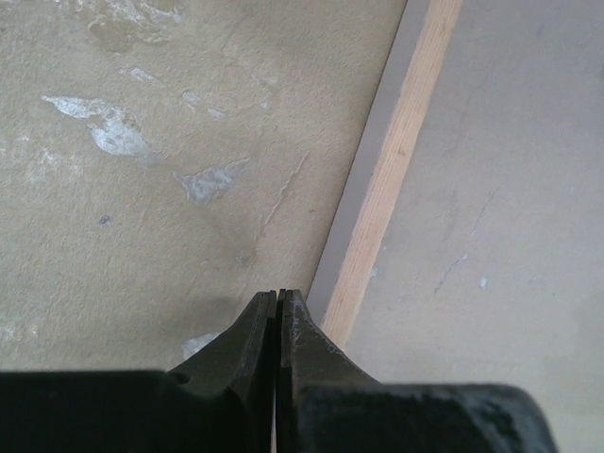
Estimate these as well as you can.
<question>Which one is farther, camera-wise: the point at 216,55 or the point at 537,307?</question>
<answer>the point at 537,307</answer>
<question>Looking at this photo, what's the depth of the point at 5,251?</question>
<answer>~14.1 cm</answer>
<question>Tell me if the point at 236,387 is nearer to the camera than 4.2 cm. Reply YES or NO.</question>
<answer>NO</answer>
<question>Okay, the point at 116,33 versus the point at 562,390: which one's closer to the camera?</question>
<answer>the point at 116,33</answer>
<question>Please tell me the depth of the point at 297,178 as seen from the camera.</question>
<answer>~17.6 cm</answer>
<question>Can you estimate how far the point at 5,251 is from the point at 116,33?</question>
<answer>~8.7 cm</answer>
